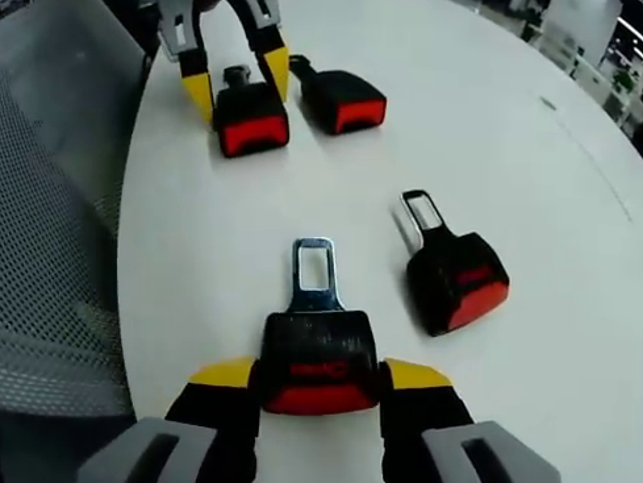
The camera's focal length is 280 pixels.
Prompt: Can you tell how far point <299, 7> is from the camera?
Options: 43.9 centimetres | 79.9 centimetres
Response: 43.9 centimetres

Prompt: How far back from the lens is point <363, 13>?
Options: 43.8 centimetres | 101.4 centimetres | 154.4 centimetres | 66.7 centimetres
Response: 43.8 centimetres

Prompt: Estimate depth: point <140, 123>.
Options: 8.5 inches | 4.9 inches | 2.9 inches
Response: 8.5 inches

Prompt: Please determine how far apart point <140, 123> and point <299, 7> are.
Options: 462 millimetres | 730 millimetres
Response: 462 millimetres

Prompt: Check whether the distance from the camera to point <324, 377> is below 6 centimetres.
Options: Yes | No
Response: No

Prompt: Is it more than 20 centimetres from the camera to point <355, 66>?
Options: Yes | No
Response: Yes

